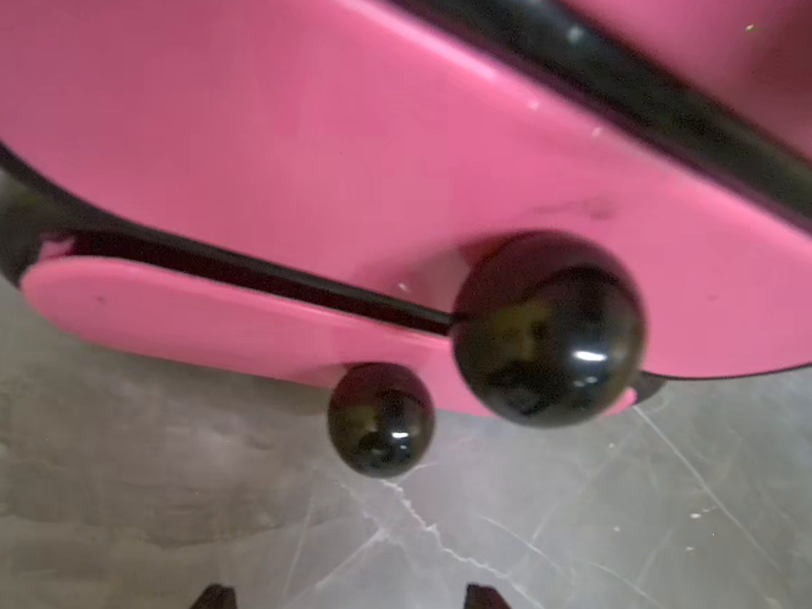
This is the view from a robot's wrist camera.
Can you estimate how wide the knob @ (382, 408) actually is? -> about 2.9 cm
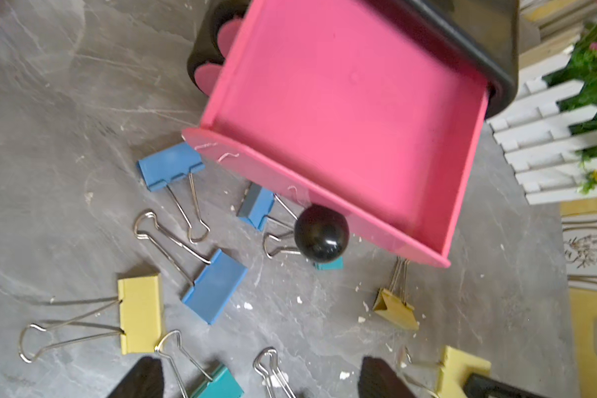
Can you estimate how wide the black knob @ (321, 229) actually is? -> about 3.0 cm
